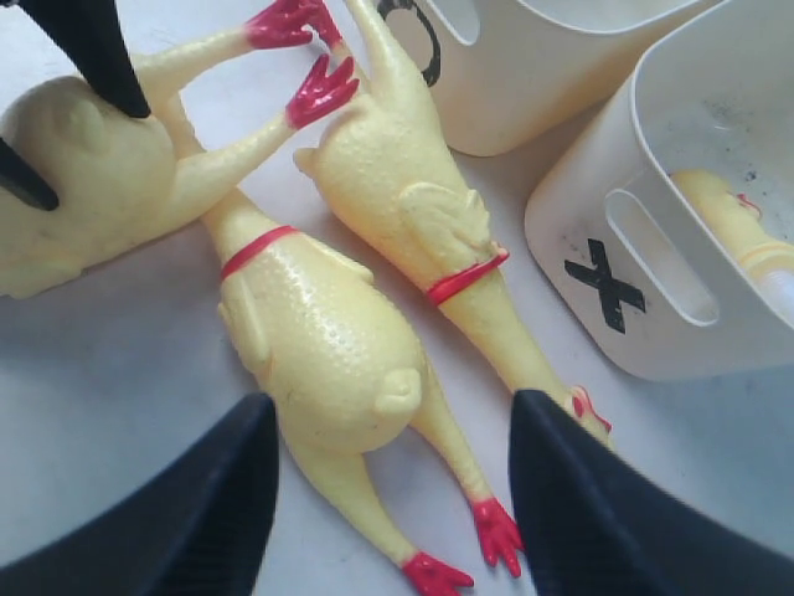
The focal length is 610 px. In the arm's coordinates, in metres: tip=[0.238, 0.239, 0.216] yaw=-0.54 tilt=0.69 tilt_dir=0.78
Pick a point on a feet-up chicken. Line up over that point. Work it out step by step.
Feet-up chicken: pixel (381, 167)
Spot straight below the gripper: (303, 456)
Error right in the picture: about 0.030 m
Error up in the picture: about 0.147 m
Picture right, in the arm's axes = (cos(yaw), sin(yaw)) = (cos(-0.54), sin(-0.54)) = (0.858, -0.514)
Picture up, in the arm's axes = (-sin(yaw), cos(yaw)) = (0.514, 0.858)
Move = error right * picture right + error up * picture up = 0.030 * (0.858, -0.514) + 0.147 * (0.514, 0.858) = (0.101, 0.111) m
Goal = tip + move = (0.238, 0.239) + (0.101, 0.111) = (0.339, 0.350) m
Length of the move = sqrt(0.101^2 + 0.111^2) = 0.150 m
Lined up before the move (within 0.02 m)? 0.150 >= 0.02, so no
